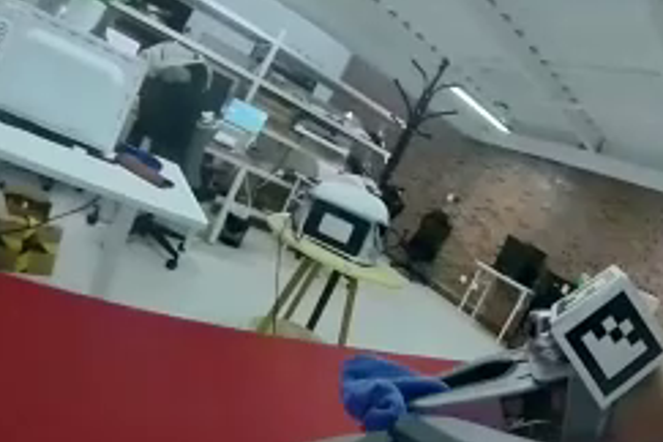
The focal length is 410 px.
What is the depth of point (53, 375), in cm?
28.7
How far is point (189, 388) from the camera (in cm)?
38.2
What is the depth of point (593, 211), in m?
4.939
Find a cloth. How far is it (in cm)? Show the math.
Position in the image: (377, 391)
Edges: (342, 394), (429, 394)
Size in the image = 429 − 342 = 87 px
Actual size ≈ 6.7 cm
Depth = focal length × actual size / size in the image = 410 × 6.7 / 87 = 31.6 cm
